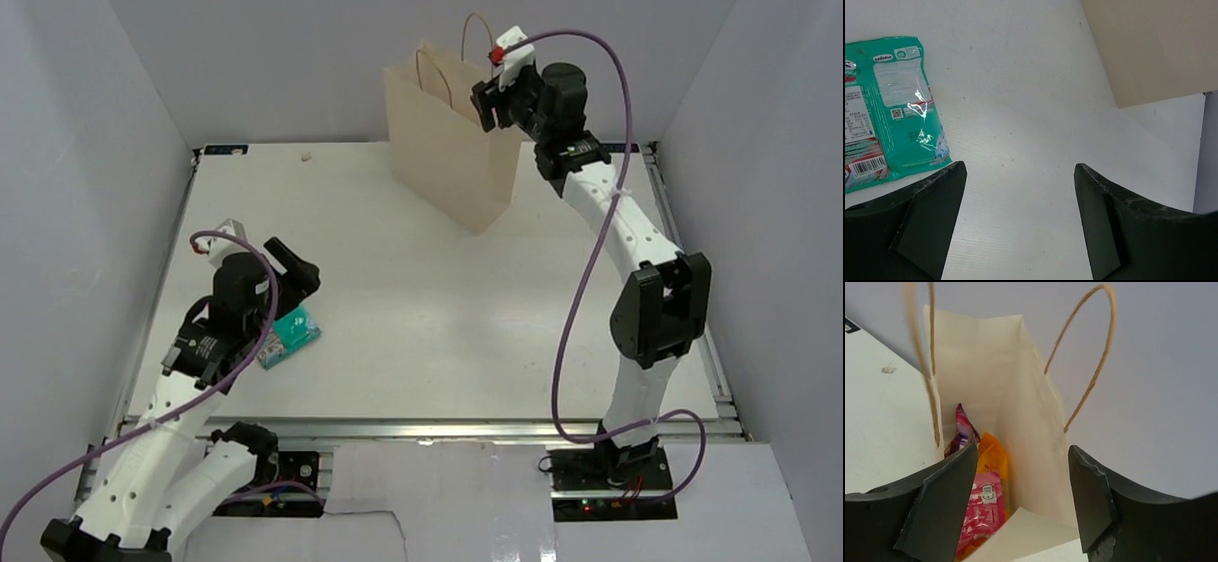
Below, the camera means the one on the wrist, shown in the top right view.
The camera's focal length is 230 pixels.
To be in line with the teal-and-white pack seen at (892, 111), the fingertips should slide 0.158 m left.
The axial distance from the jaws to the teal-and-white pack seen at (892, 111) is 0.119 m.
